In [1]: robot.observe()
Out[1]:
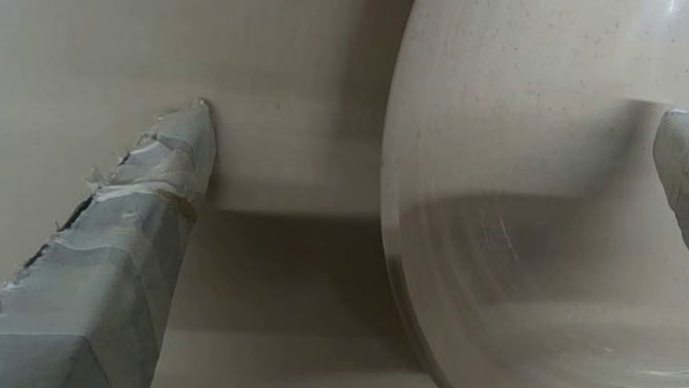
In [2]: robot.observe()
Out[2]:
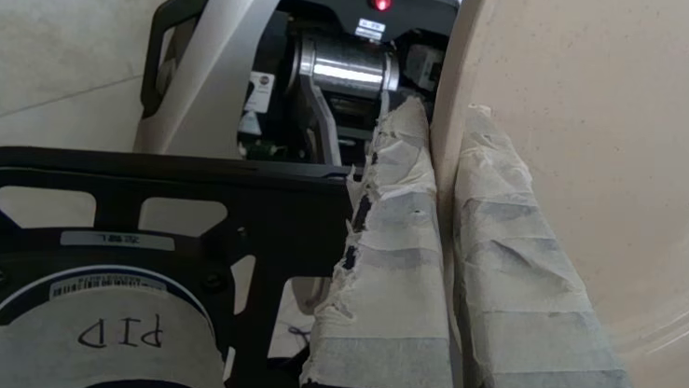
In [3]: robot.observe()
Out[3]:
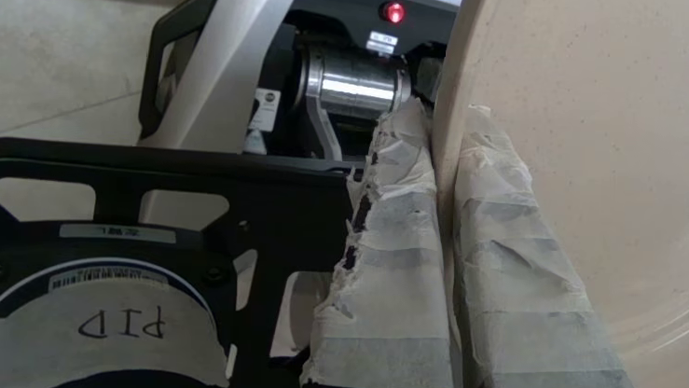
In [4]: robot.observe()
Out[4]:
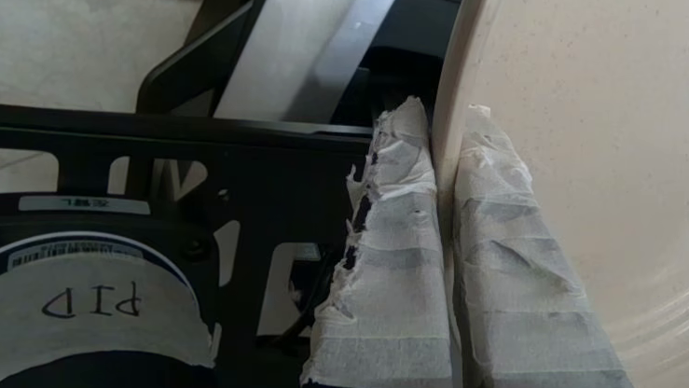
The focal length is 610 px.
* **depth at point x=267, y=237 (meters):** 0.238
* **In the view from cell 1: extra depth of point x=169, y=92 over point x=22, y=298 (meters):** 0.039
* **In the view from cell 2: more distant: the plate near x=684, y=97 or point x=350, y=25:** point x=350, y=25
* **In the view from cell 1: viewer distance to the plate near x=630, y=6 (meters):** 0.122
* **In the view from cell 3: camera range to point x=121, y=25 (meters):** 0.956
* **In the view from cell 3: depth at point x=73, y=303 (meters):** 0.195
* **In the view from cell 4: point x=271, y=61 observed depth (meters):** 0.448
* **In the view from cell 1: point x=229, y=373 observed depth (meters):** 0.157
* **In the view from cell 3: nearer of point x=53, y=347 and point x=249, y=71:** point x=53, y=347
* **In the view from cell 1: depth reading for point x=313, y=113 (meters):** 0.126
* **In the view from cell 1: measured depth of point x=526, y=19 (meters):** 0.122
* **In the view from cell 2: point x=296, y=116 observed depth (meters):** 0.941
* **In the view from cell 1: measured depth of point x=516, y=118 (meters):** 0.133
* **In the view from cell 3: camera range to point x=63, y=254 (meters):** 0.210
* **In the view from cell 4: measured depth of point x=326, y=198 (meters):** 0.240
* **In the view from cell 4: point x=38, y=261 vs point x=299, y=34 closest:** point x=38, y=261
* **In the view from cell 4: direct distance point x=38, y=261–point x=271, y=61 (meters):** 0.282
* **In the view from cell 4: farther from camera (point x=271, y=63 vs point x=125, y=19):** point x=125, y=19
